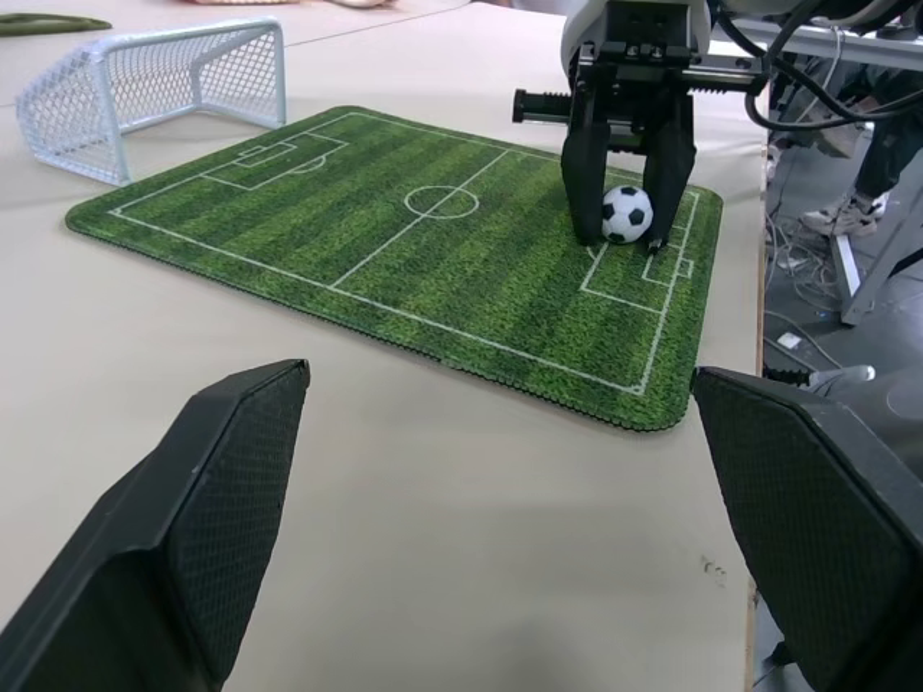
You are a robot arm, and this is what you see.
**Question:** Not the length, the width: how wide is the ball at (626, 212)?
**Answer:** roughly 1.9 centimetres

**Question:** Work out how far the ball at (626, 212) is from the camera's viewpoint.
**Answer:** Around 22.4 centimetres.

